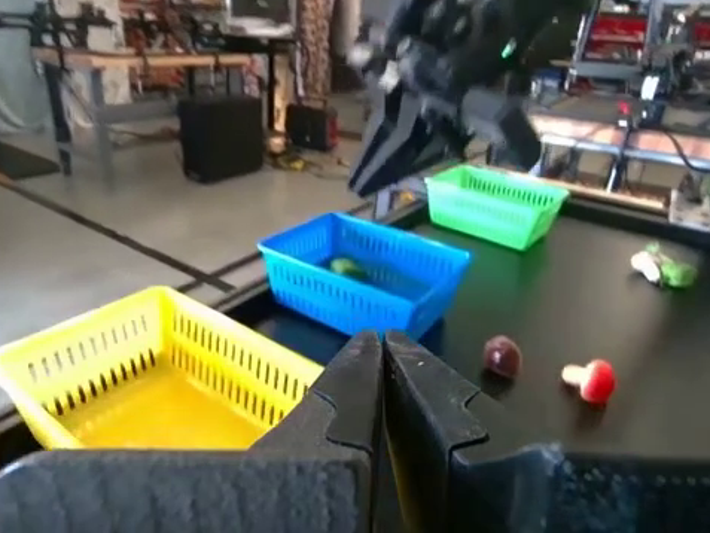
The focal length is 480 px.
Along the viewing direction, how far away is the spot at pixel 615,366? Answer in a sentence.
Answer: The depth of the spot at pixel 615,366 is 38 centimetres.
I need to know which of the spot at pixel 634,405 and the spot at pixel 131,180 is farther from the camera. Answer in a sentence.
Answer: Depth comparison of the spot at pixel 634,405 and the spot at pixel 131,180: the farther is the spot at pixel 131,180.
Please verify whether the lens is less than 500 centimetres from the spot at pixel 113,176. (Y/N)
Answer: Y.
